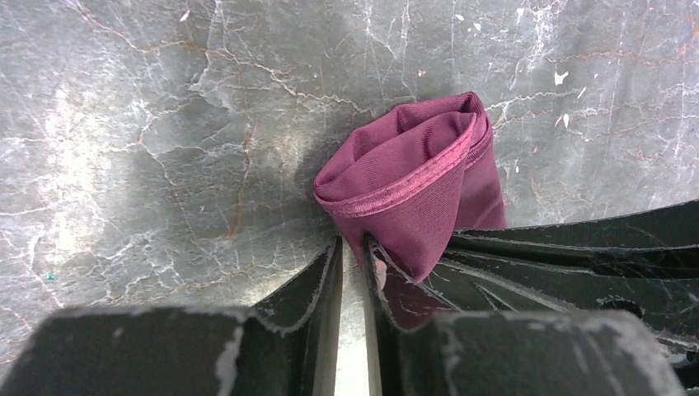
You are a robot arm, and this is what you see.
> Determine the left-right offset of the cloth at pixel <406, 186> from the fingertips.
Best guess: 20 mm to the right.
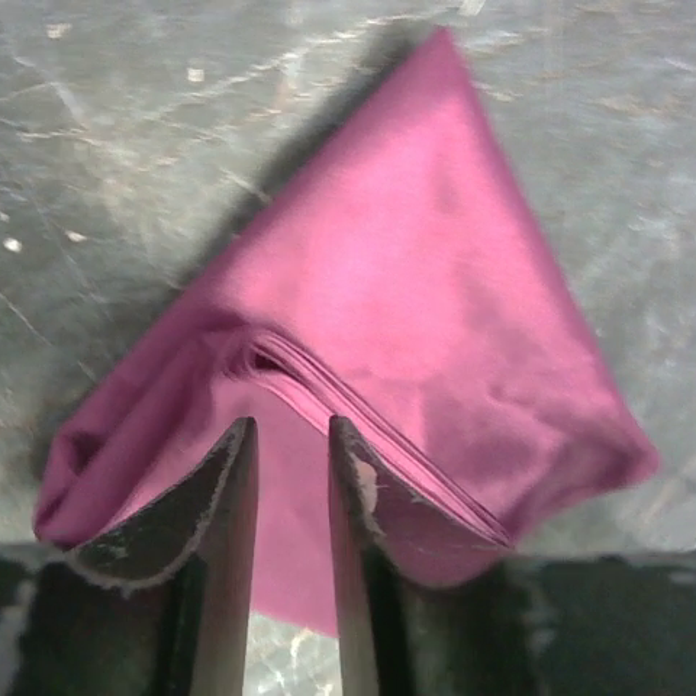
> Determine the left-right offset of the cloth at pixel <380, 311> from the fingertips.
Best guess: 28 mm to the right.
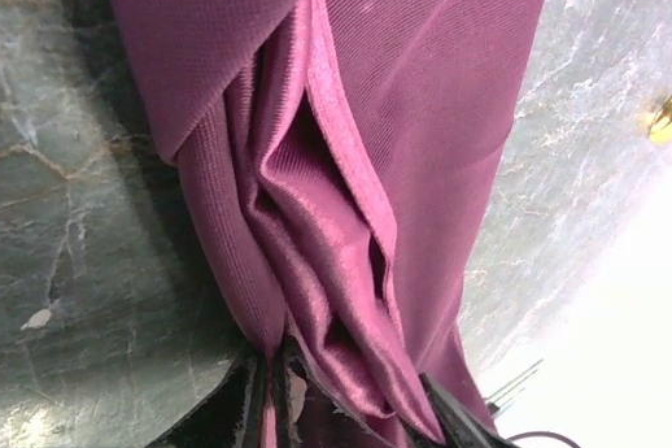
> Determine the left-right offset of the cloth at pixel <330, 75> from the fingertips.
Best guess: 12 mm to the right.
